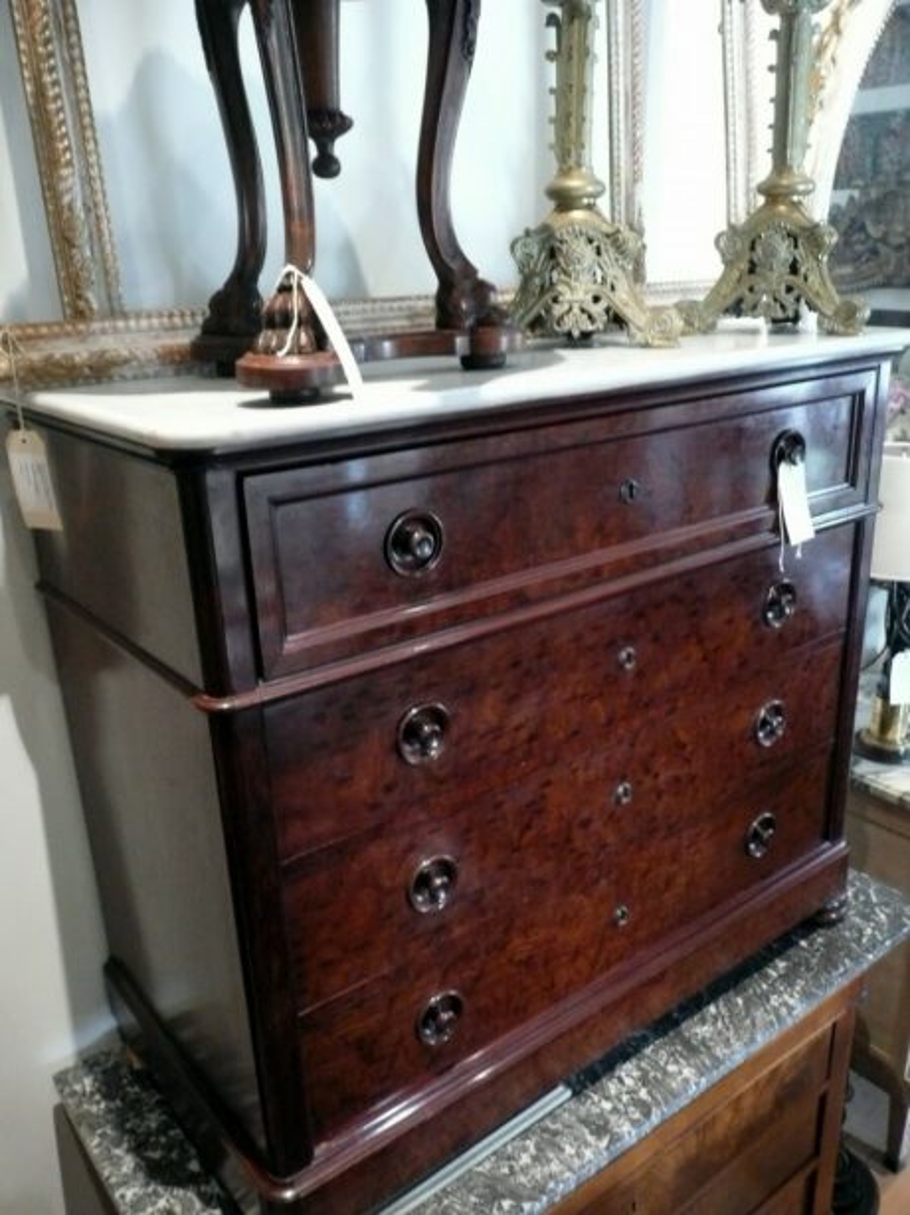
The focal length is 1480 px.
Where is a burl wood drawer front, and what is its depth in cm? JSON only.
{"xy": [517, 517], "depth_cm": 198.3}
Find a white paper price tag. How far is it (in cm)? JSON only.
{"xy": [794, 503], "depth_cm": 231.5}
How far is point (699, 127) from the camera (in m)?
2.96
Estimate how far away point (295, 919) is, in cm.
192.0
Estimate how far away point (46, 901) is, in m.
2.41
